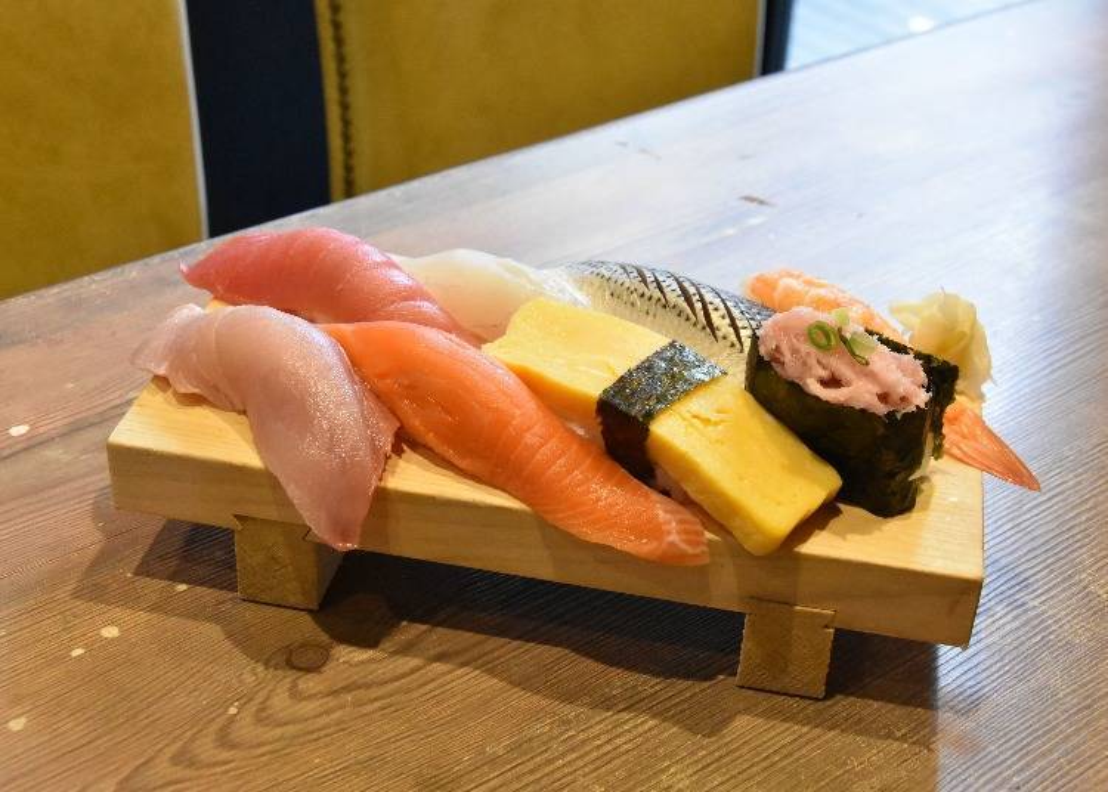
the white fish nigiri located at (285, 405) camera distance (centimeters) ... 49.3
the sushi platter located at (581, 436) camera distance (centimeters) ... 49.6
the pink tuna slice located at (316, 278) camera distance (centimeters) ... 54.6
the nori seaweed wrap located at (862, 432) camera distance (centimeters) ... 47.2
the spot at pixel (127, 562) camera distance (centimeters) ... 53.3
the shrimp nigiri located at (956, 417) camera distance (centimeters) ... 51.7
